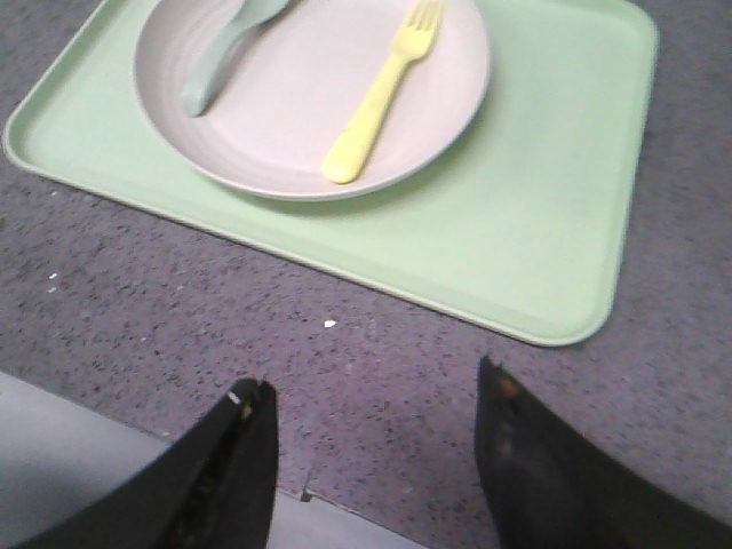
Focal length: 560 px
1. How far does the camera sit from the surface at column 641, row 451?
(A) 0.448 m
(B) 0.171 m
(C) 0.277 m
(C)
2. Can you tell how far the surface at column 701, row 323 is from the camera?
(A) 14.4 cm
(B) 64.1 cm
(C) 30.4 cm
(C)
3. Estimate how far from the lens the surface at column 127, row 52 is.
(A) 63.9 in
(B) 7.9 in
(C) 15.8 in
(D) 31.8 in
(C)
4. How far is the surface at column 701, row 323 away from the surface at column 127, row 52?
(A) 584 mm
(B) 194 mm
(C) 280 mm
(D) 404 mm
(D)
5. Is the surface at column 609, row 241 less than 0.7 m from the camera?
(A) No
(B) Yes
(B)
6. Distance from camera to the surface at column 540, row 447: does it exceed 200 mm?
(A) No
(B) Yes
(A)
